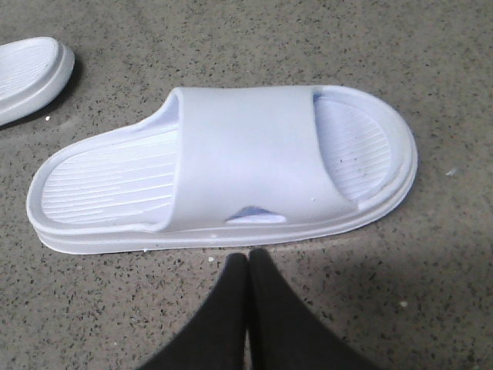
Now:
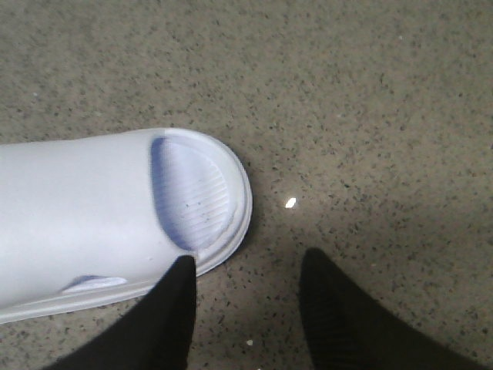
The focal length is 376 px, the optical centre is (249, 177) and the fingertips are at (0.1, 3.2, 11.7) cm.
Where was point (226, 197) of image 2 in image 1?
[388, 154]
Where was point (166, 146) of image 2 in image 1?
[320, 104]
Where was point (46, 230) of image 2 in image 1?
[224, 160]
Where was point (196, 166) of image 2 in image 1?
[352, 123]
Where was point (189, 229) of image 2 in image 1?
[345, 183]
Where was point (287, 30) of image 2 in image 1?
out of view
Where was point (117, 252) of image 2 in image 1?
[284, 189]
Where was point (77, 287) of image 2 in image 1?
[239, 220]
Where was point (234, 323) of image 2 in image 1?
[386, 282]
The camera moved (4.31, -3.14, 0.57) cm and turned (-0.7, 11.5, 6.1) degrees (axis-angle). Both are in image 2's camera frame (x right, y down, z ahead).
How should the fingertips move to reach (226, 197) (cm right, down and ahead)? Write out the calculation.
Same point in image 1: (388, 154)
Lens distortion: small
Without the rotation = (388, 154) rotated by (0.7, -11.5, -6.1) degrees = (304, 141)
Parallax in x = 304 - 226 = 78 px
Pixels from centre = 304 - 249 = 55 px
Depth = (focal length * move right - pixels from centre * move ahead) / parallax = (376 * 4.31 - 55 * 0.57) / 78 = (1620.56 - 31.35) / 78 = 1589.21 / 78 = 20.4 cm
Right of the camera = (x - centre x) * depth / focal length = (226 - 249) * 20.4 / 376 = -1.2 cm
Down from the camera = (y - centre y) * depth / focal length = (197 - 177) * 20.4 / 376 = 1.1 cm
Offset = (right, down, depth) - fingertips = (-1.2, 1.1, 20.4) - (0.1, 3.2, 11.7) = (-1.3, -2.1, 8.7) cm
Is that point where the fingertips would close? no
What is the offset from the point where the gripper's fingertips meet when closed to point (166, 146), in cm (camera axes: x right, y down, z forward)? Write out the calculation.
Same point in image 1: (320, 104)
Lens distortion: small
Without the rotation = (320, 104) rotated by (0.7, -11.5, -6.1) degrees = (236, 97)
Parallax in x = 236 - 166 = 70 px
Pixels from centre = 236 - 249 = -13 px
Depth = (focal length * move right - pixels from centre * move ahead) / parallax = (376 * 4.31 - (-13) * 0.57) / 70 = (1620.56 - (-7.41)) / 70 = 1627.97 / 70 = 23.3 cm
Right of the camera = (x - centre x) * depth / focal length = (166 - 249) * 23.3 / 376 = -5.1 cm
Down from the camera = (y - centre y) * depth / focal length = (146 - 177) * 23.3 / 376 = -1.9 cm
Offset = (right, down, depth) - fingertips = (-5.1, -1.9, 23.3) - (0.1, 3.2, 11.7) = (-5.2, -5.1, 11.6) cm
Is that point where the fingertips would close? no
